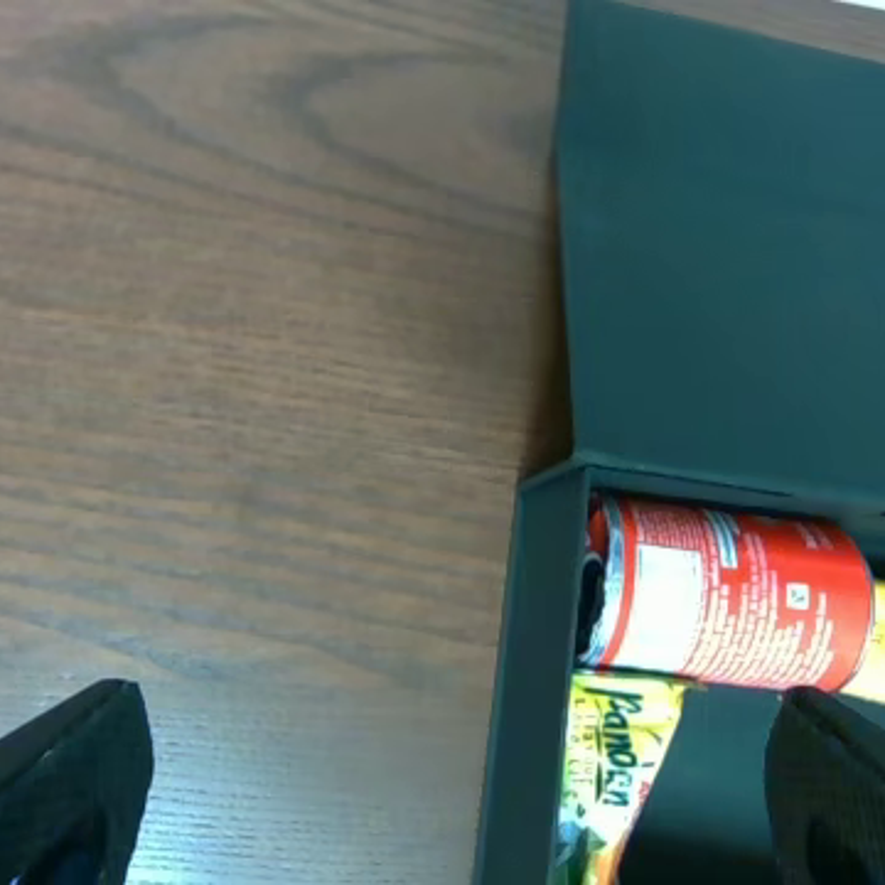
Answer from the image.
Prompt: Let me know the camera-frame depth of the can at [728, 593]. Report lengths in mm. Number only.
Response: 275

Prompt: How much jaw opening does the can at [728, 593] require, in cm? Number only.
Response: 6.0

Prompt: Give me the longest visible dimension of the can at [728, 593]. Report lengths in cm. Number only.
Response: 10.5

